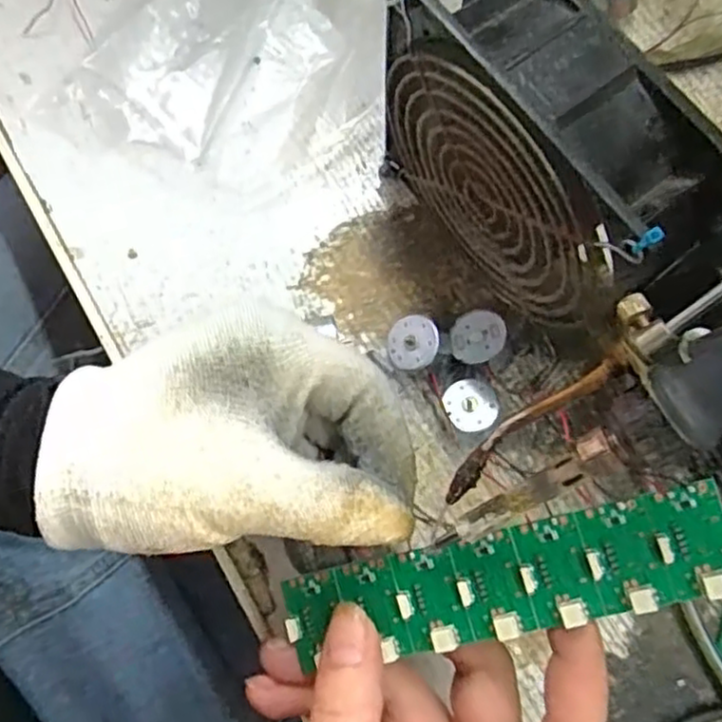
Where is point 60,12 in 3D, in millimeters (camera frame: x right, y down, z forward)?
(-149, -172, 336)

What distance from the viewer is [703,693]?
27.2 centimetres

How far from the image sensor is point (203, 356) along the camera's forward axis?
0.694ft

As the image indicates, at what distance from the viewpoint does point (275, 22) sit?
0.334 m

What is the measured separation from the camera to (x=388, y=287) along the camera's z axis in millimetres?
309

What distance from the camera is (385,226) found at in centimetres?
31.5

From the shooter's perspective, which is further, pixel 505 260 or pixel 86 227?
pixel 86 227

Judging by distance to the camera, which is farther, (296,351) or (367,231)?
(367,231)

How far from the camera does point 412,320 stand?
28.9 centimetres

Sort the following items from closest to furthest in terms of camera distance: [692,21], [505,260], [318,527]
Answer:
1. [318,527]
2. [505,260]
3. [692,21]

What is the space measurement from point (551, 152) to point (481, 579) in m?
0.130

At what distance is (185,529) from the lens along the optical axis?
0.671ft

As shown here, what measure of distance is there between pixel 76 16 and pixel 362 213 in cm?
17.5

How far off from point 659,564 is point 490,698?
69 mm

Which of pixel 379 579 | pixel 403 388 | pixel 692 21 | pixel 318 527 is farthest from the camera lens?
pixel 692 21

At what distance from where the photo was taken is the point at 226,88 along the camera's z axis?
1.059ft

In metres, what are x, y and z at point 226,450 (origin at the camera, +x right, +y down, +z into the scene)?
(-0.039, 0.026, 0.206)

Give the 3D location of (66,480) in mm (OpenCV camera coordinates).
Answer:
(-85, 34, 203)

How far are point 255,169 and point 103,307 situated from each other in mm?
93

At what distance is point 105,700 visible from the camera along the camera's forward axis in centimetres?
37.0

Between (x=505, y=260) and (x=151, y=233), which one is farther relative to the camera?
(x=151, y=233)

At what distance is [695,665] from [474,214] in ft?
0.634

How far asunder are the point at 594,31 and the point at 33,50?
271 mm
